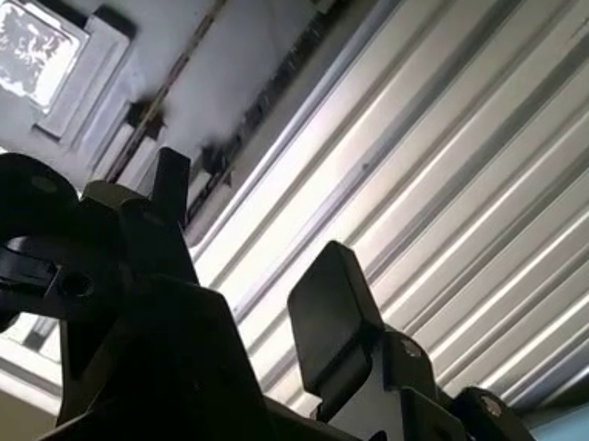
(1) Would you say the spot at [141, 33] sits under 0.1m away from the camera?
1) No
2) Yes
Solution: 1)
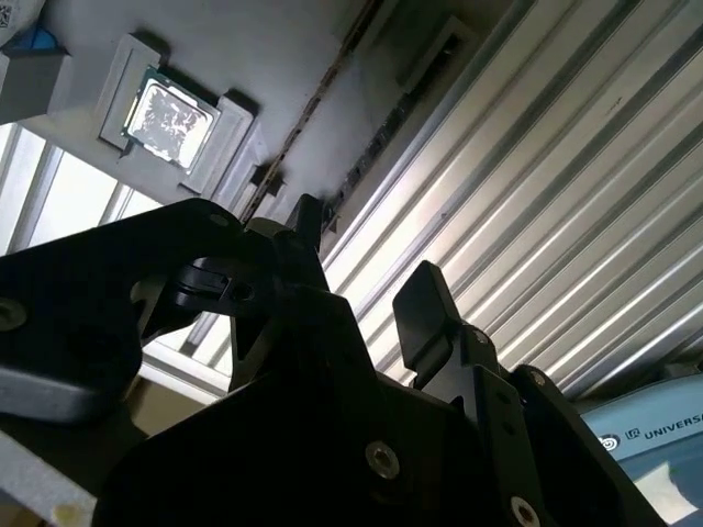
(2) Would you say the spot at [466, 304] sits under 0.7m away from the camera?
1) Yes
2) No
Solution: 1)
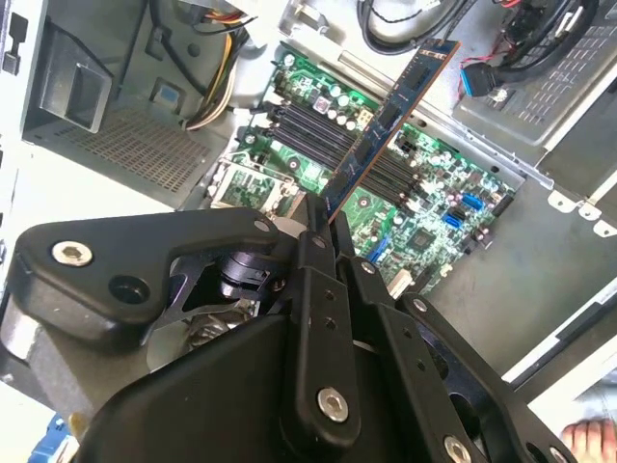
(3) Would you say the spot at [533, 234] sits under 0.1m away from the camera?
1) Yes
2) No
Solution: 2)
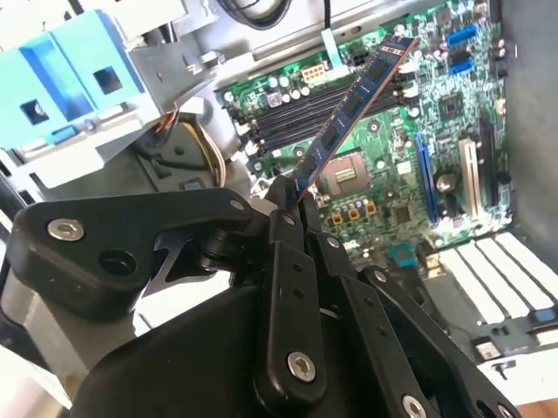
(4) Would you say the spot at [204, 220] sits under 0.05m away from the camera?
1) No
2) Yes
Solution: 1)
